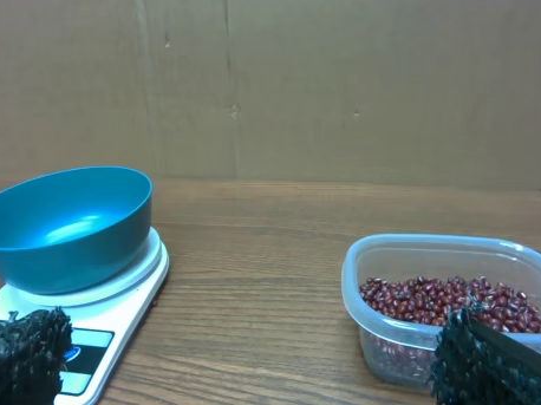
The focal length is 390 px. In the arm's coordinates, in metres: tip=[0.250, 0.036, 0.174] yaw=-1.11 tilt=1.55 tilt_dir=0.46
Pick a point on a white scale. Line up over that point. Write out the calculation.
White scale: pixel (96, 317)
Spot straight below the gripper: below the picture
Error right in the picture ~ -0.149 m
Error up in the picture ~ 0.182 m
Picture right, in the arm's axes = (cos(yaw), sin(yaw)) = (cos(-1.11), sin(-1.11)) = (0.445, -0.896)
Picture up, in the arm's axes = (-sin(yaw), cos(yaw)) = (0.896, 0.445)
Move = error right * picture right + error up * picture up = -0.149 * (0.445, -0.896) + 0.182 * (0.896, 0.445) = (0.097, 0.214) m
Goal = tip + move = (0.250, 0.036) + (0.097, 0.214) = (0.347, 0.250) m
Length of the move = sqrt(0.097**2 + 0.214**2) = 0.235 m
Lined up before the move (within 0.02 m)? 0.235 >= 0.02, so no
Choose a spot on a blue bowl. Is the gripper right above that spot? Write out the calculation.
Blue bowl: pixel (60, 229)
Spot straight below the gripper: below the picture
Error right in the picture ~ -0.228 m
Error up in the picture ~ 0.296 m
Picture right, in the arm's axes = (cos(yaw), sin(yaw)) = (cos(-1.11), sin(-1.11)) = (0.445, -0.896)
Picture up, in the arm's axes = (-sin(yaw), cos(yaw)) = (0.896, 0.445)
Move = error right * picture right + error up * picture up = -0.228 * (0.445, -0.896) + 0.296 * (0.896, 0.445) = (0.164, 0.336) m
Goal = tip + move = (0.250, 0.036) + (0.164, 0.336) = (0.414, 0.372) m
Length of the move = sqrt(0.164**2 + 0.336**2) = 0.374 m
Lined up (within 0.02 m)? 0.374 >= 0.02, so no
